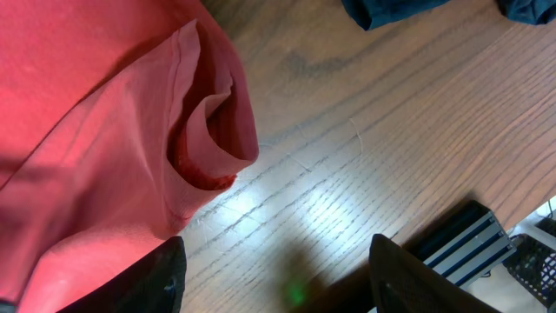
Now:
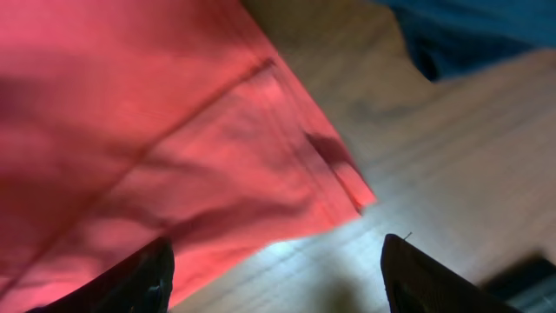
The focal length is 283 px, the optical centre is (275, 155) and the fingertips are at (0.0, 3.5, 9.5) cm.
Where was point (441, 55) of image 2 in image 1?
[373, 0]
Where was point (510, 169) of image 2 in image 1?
[443, 117]
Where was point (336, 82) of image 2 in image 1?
[268, 32]
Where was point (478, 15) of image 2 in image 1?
out of view
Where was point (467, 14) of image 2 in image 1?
out of view
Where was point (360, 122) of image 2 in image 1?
[295, 76]
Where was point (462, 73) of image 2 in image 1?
[394, 18]
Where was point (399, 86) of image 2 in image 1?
[333, 36]
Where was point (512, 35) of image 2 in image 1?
out of view
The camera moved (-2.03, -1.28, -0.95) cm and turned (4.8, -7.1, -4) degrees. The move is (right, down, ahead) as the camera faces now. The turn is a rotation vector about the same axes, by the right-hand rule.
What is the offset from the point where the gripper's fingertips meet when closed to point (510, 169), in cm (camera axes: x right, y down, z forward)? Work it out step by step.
Match in image 1: (443, 117)
Lens distortion: small
With the camera's turn undone = (443, 117) rotated by (-4.8, 7.1, 4) degrees = (495, 153)
Shift in y = 153 − 169 = -16 px
Pixels from centre = 153 − 155 = -2 px
Depth = (focal length × move down − pixels from centre × move ahead) / shift = (283 × (-1.28) − (-2) × (-0.95)) / (-16) = (-362.24 − 1.9) / (-16) = -364.14 / (-16) = 22.8 cm
Right of the camera ≈ 19.2 cm
Down from the camera ≈ 1.1 cm
Offset = (right, down, depth) − fingertips = (19.2, 1.1, 22.8) − (0.0, 3.5, 9.5) = (19.2, -2.4, 13.3) cm
If I closed now, would that point be between the fingertips? no
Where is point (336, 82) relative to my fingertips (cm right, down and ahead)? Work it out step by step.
Match in image 1: (268, 32)
Lens distortion: small
With the camera's turn undone = (268, 32) rotated by (-4.8, 7.1, 4) degrees = (310, 60)
Shift in x = 310 − 336 = -26 px
Pixels from centre = 310 − 275 = 35 px
Depth = (focal length × move right − pixels from centre × move ahead) / shift = (283 × (-2.03) − 35 × (-0.95)) / (-26) = (-574.49 − (-33.25)) / (-26) = -541.24 / (-26) = 20.8 cm
Right of the camera = (x − centre x) × depth / focal length = (336 − 275) × 20.8 / 283 = 4.5 cm
Down from the camera = (y − centre y) × depth / focal length = (82 − 155) × 20.8 / 283 = -5.4 cm
Offset = (right, down, depth) − fingertips = (4.5, -5.4, 20.8) − (0.0, 3.5, 9.5) = (4.5, -8.9, 11.3) cm
If I closed now, would that point be between the fingertips? no
